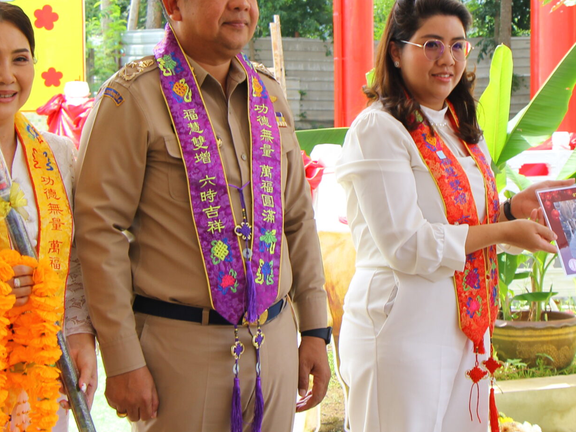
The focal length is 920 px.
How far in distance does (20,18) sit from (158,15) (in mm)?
20984

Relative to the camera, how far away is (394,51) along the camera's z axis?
7.77 ft

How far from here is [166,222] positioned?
6.35 ft

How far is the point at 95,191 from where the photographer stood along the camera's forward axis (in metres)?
1.89

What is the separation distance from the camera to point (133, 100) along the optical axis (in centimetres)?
193

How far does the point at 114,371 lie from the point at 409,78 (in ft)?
3.44

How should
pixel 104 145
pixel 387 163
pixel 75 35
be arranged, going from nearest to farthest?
1. pixel 104 145
2. pixel 387 163
3. pixel 75 35

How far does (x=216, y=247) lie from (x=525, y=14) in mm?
23262

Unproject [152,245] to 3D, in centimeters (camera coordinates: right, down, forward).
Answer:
(-28, 6, 194)

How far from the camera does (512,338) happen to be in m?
4.59

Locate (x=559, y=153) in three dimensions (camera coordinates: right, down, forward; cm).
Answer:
(182, -41, 607)

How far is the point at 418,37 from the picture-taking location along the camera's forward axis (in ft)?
7.47

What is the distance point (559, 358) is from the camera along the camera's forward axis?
4.61m

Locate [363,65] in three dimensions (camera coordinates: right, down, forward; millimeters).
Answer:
(754, -1500, 9071)

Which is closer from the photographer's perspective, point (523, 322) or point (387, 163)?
point (387, 163)

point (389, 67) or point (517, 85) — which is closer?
point (389, 67)

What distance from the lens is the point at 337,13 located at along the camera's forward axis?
9.02 meters

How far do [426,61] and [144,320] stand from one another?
945 millimetres

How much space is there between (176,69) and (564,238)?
1.07 m

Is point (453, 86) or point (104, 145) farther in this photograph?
point (453, 86)

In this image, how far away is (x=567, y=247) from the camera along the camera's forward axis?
2312 millimetres

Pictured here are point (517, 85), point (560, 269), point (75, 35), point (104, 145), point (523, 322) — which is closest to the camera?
point (104, 145)

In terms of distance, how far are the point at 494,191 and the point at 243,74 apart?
2.58 ft
